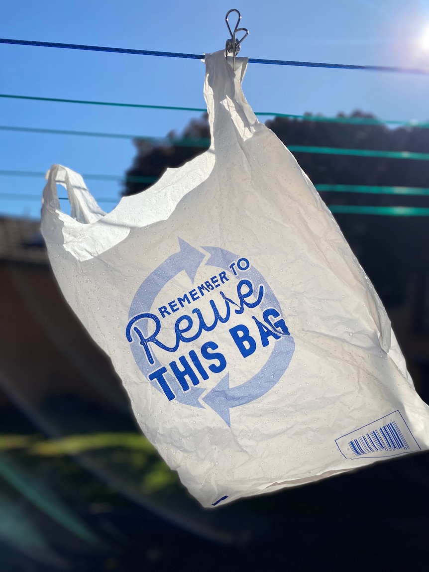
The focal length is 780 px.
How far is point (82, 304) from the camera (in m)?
0.774
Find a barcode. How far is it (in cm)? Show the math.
Pixel: (379, 440)
Endpoints: (349, 446), (403, 436)
Size in pixels = sqrt((403 - 349)^2 + (446 - 436)^2) = 55 px
Actual size: about 5.2 cm
Distance = focal length * actual size / size in pixels = 780 * 5.2 / 55 = 73.7 cm
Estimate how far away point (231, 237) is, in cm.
74.6
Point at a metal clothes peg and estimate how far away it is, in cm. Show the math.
Pixel: (233, 40)
Endpoints: (234, 70), (236, 9)
Size in pixels = sqrt((236 - 234)^2 + (70 - 9)^2) = 61 px
Actual size: about 5.8 cm
Distance = focal length * actual size / size in pixels = 780 * 5.8 / 61 = 74.2 cm
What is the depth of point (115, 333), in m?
0.763
